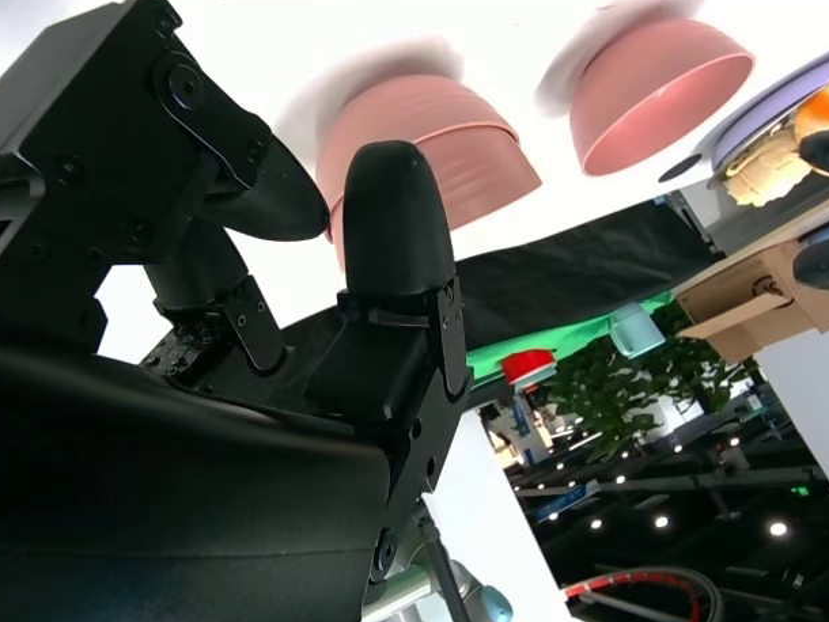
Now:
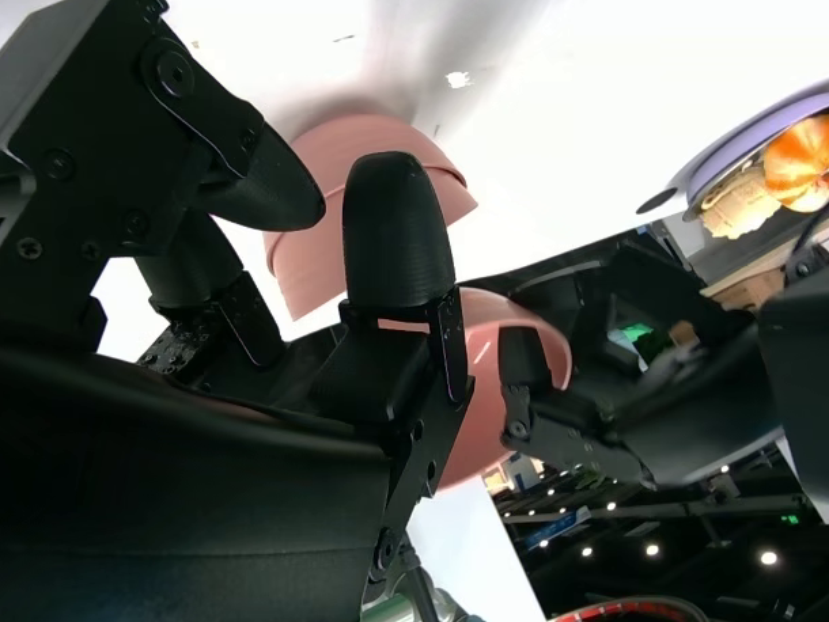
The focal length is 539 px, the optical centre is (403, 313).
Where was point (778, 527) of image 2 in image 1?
[787, 499]
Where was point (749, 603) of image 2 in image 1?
[757, 573]
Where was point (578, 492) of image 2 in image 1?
[588, 465]
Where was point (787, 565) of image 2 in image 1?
[796, 536]
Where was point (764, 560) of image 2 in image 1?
[773, 531]
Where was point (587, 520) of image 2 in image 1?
[597, 493]
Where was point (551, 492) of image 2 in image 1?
[560, 466]
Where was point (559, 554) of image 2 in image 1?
[569, 526]
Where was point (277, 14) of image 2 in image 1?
out of view
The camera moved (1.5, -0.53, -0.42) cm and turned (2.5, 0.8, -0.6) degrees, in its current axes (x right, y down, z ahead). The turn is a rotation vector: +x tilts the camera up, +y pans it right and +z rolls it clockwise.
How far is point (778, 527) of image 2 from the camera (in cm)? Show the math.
Same point in image 1: (787, 499)
Lens distortion: small
Without the rotation = (787, 499) rotated by (-2.5, -0.8, 0.6) degrees = (780, 528)
Parallax in x = 780 - 778 = 2 px, too small to triangulate
Depth ≈ 436.4 cm
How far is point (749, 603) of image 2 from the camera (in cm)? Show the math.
Same point in image 1: (757, 573)
Lens distortion: small
Without the rotation = (757, 573) rotated by (-2.5, -0.8, 0.6) degrees = (751, 604)
Parallax in x = 751 - 749 = 2 px, too small to triangulate
Depth ≈ 416.9 cm
